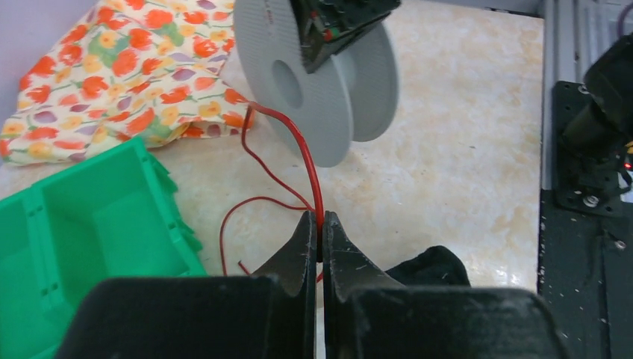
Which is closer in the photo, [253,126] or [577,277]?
[577,277]

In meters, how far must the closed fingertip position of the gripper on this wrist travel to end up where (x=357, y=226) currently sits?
0.242

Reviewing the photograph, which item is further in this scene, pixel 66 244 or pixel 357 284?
pixel 66 244

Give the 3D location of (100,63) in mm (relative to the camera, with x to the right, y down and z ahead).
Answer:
(-326, -171, 469)

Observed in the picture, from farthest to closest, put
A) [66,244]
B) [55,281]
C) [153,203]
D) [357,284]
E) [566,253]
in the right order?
[153,203]
[566,253]
[66,244]
[55,281]
[357,284]

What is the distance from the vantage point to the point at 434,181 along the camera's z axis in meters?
0.406

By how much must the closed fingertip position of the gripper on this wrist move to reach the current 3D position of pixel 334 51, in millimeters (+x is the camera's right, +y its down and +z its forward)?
(10, -117, 96)

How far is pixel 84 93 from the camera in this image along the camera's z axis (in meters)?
0.466

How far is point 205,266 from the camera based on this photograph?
0.371 m

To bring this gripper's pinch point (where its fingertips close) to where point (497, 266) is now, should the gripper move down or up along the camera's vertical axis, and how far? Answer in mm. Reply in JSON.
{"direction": "down", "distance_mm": 77}

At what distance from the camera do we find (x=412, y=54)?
0.506 meters

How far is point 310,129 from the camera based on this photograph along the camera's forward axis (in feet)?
1.107

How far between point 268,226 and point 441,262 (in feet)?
0.651

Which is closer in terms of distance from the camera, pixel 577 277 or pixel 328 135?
pixel 328 135

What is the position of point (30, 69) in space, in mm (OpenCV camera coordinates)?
(-440, -165, 482)

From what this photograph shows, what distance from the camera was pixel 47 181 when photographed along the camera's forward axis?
0.340 metres

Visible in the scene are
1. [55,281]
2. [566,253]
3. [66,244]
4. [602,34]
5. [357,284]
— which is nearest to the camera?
[357,284]

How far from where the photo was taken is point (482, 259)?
0.361 meters

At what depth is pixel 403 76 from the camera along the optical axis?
486mm

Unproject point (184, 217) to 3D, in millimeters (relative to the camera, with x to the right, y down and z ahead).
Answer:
(-170, 47, 400)

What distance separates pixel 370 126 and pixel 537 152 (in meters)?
0.237

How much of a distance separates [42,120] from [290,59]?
1.288 feet

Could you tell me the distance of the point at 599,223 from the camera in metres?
0.367

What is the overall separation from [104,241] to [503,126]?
0.534 meters

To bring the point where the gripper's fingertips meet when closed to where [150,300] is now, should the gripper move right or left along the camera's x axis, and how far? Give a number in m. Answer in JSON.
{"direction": "left", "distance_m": 0.018}

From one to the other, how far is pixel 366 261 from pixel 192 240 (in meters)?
0.304

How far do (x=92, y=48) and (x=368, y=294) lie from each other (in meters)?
0.590
